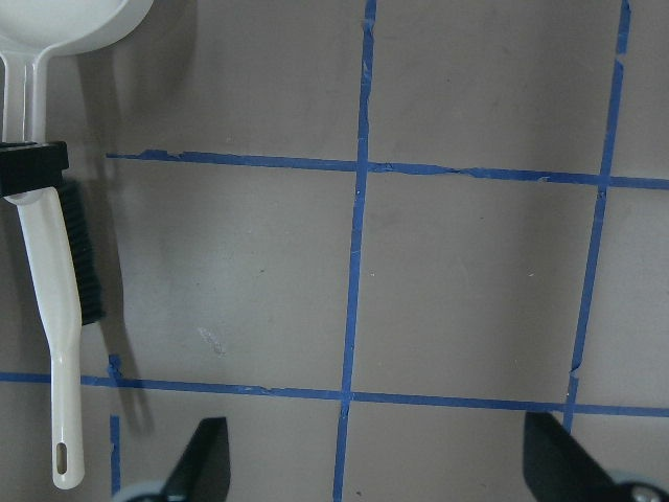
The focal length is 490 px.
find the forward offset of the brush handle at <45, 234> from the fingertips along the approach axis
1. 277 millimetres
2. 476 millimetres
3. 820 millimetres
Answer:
1
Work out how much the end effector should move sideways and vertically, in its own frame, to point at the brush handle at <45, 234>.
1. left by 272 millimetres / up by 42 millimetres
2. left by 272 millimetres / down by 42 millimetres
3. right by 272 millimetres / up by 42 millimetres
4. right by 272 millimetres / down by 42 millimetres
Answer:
1
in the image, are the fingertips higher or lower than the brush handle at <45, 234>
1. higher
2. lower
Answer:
2
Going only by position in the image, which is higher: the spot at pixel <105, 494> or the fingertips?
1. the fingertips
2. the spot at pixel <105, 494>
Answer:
1
